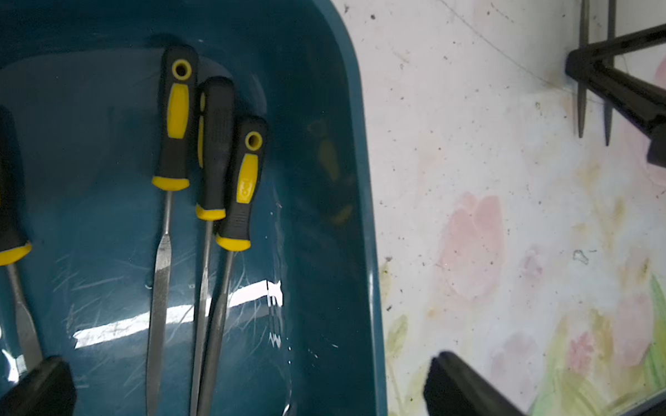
Tell me which of the spot at pixel (574, 272) and the dark teal plastic storage box at (354, 139) is more distant from the lens. Tell me briefly.
Farther: the spot at pixel (574, 272)
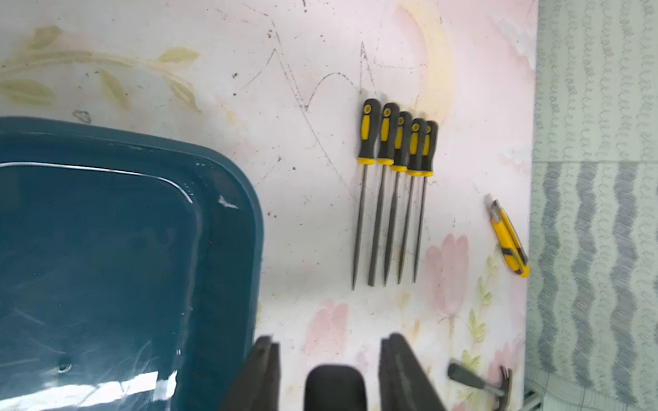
Tell me which of the spot at pixel (426, 43) and the small hammer at (477, 381) is more distant from the lens. Tell me briefly.
Farther: the small hammer at (477, 381)
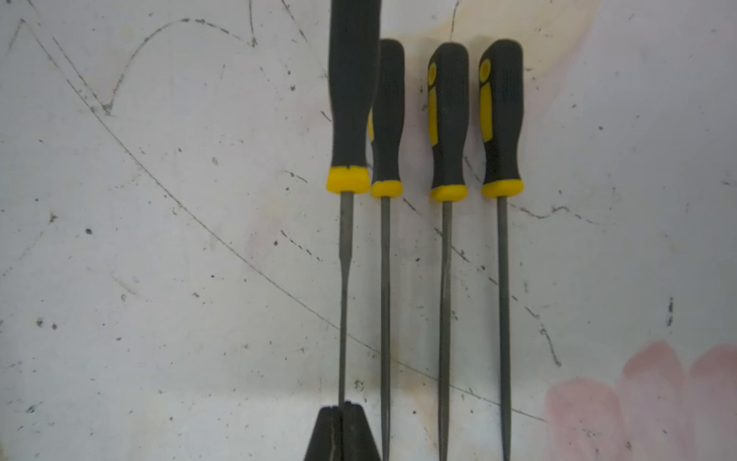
Tell me which of the black-and-yellow-handled steel file at (351, 112) and the spot at pixel (429, 423) is more distant from the lens. Tell me briefly.
Farther: the spot at pixel (429, 423)
